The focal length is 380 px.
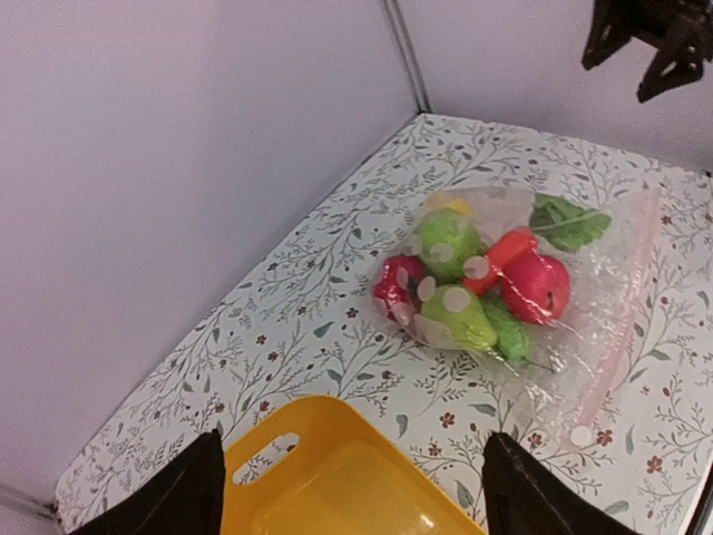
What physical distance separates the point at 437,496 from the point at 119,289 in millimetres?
511

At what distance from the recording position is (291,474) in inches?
14.10

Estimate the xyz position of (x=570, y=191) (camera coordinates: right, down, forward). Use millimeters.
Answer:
(337, -111, 516)

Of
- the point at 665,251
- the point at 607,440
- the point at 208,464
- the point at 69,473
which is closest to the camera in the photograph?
the point at 208,464

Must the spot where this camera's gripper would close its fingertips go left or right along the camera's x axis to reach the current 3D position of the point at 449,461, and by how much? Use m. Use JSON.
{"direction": "right", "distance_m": 0.097}

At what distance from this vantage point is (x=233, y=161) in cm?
58.4

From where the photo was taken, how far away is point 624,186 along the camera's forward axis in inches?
18.89

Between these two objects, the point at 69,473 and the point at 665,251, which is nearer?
the point at 665,251

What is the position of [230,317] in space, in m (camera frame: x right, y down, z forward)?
(-0.201, 0.089, 0.596)

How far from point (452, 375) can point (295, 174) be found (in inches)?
17.87

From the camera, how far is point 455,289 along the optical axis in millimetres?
368

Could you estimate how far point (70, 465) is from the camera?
48.7cm

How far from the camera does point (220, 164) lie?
570 mm

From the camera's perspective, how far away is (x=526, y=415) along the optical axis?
342 mm

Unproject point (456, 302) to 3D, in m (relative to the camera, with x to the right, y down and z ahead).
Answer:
(0.100, 0.039, 0.360)

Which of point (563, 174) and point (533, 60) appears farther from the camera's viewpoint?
point (533, 60)

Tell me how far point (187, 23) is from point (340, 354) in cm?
52.1

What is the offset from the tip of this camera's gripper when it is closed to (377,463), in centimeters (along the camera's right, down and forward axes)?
(2.5, 15.8, 26.8)

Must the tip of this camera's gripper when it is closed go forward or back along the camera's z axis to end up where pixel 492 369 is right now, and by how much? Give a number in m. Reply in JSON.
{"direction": "forward", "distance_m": 0.270}

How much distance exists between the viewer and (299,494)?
361mm

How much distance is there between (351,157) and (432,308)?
1.564 ft

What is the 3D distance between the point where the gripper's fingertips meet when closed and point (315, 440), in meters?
0.291

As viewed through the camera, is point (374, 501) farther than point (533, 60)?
No

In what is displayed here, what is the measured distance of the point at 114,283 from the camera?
49.8 cm

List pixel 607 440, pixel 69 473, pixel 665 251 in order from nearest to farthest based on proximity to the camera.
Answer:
pixel 607 440 < pixel 665 251 < pixel 69 473

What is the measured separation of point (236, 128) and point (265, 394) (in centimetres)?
40.7

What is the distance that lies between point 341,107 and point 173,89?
1.099ft
